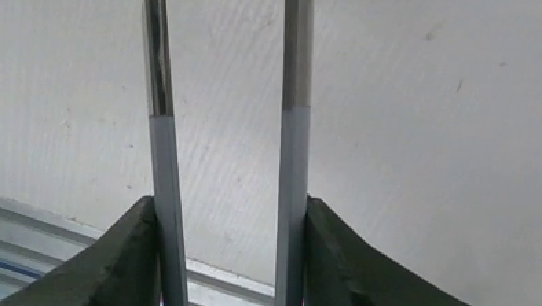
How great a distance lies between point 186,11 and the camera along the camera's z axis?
26.8 cm

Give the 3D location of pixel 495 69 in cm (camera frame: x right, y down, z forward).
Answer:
(10.2, -3.8, 27.4)

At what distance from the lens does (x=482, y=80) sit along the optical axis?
0.277m

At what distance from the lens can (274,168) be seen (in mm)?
317

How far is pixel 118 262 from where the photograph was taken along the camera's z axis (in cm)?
9.6

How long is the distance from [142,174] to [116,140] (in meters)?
0.025

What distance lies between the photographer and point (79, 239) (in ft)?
1.193

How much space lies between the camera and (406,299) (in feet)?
0.274

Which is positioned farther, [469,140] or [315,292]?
[469,140]

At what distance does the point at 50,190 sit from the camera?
34.1 centimetres

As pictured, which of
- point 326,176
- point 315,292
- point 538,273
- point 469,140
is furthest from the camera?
point 538,273

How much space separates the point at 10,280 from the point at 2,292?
0.016 metres

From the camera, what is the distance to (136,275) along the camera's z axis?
0.102 metres

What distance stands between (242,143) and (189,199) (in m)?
0.051

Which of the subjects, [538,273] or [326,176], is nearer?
[326,176]

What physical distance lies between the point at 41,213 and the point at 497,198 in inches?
10.24

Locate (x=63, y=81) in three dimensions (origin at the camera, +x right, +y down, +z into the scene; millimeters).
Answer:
(-106, -37, 296)

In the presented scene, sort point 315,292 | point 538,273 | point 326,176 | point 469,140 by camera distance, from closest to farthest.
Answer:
point 315,292
point 469,140
point 326,176
point 538,273

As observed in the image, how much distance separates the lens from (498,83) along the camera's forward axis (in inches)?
10.95

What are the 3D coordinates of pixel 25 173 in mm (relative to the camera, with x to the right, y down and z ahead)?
(-142, 12, 335)

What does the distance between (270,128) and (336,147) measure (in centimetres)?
3.5

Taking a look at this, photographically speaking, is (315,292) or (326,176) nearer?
(315,292)

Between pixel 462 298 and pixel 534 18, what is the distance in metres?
0.180
